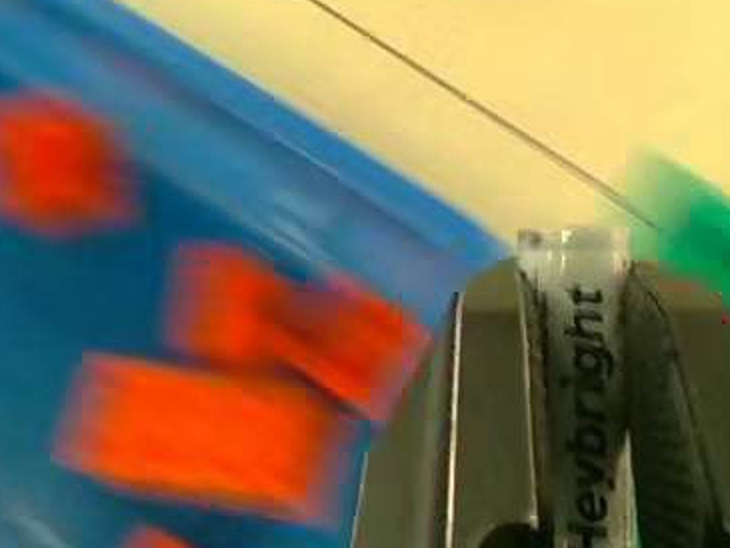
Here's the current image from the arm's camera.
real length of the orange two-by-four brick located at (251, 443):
7.6 cm
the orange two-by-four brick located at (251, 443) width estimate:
3.3 cm
